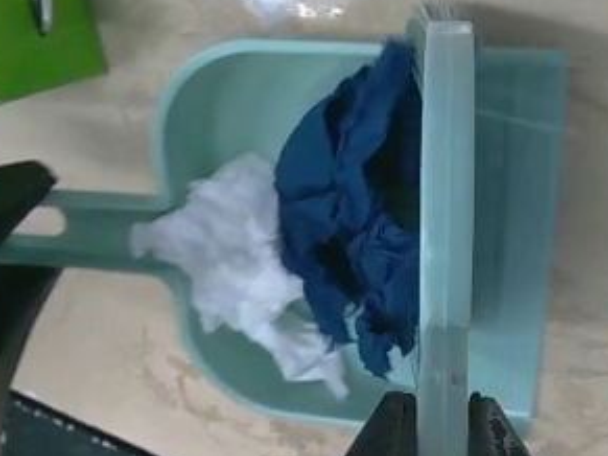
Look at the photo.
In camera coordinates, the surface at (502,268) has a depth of 258mm.
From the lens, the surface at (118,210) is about 292mm away.
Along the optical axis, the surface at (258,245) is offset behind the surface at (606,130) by 45mm.
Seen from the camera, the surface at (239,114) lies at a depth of 286mm.
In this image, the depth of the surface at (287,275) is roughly 283mm.
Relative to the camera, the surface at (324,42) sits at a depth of 264mm.
